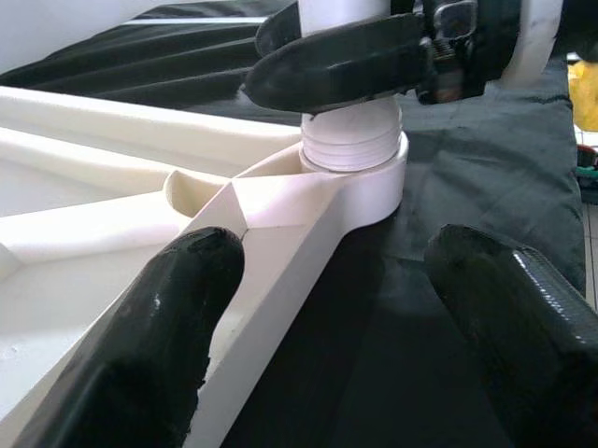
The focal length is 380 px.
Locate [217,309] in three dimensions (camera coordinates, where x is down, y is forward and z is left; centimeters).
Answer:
(1.9, 8.5, 1.9)

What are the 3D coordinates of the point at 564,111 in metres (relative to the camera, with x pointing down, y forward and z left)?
(-0.084, 0.279, -0.194)

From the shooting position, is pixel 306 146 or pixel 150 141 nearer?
pixel 306 146

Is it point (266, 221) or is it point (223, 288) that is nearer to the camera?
point (223, 288)

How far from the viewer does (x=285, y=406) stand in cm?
14.6

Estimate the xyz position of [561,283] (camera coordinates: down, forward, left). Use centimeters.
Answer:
(1.0, 6.6, -4.5)

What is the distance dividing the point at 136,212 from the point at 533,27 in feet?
0.60

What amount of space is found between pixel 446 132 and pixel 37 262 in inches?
10.80

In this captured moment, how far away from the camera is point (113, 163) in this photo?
23.1 centimetres

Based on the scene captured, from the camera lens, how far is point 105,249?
0.21m

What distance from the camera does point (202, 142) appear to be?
9.31 inches

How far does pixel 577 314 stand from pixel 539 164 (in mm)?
203

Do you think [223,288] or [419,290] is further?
[419,290]

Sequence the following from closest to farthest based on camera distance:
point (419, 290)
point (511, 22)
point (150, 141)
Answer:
point (511, 22) → point (419, 290) → point (150, 141)

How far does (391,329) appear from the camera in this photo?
0.16 metres

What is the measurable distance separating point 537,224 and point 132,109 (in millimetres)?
253

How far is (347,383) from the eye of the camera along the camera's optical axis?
14.9 centimetres

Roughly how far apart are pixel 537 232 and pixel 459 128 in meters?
0.11

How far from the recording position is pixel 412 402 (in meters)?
0.14

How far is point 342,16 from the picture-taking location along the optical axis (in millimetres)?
139

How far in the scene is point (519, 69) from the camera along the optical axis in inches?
5.21

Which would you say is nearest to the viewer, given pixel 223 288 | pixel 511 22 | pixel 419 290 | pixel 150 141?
pixel 223 288
